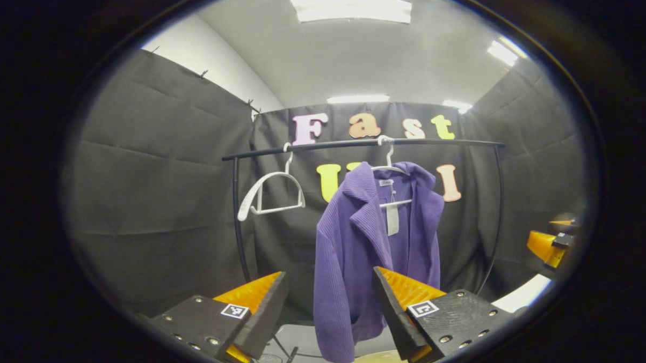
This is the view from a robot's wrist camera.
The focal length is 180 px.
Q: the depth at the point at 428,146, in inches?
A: 43.7
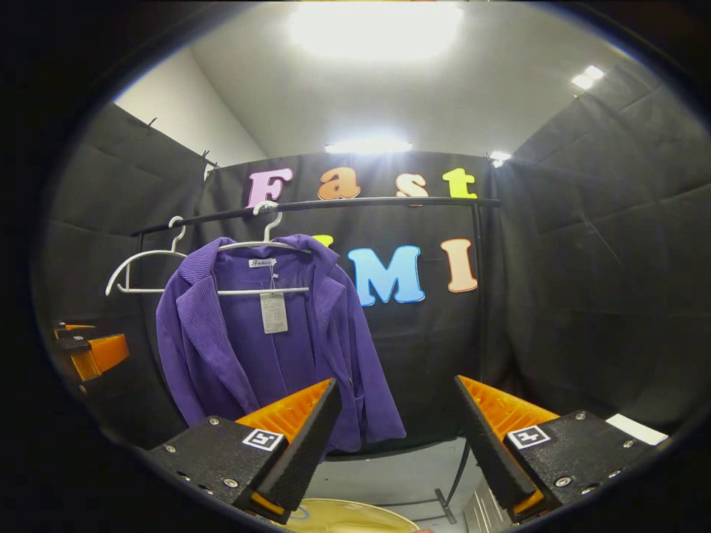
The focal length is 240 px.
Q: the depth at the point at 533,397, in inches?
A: 27.2
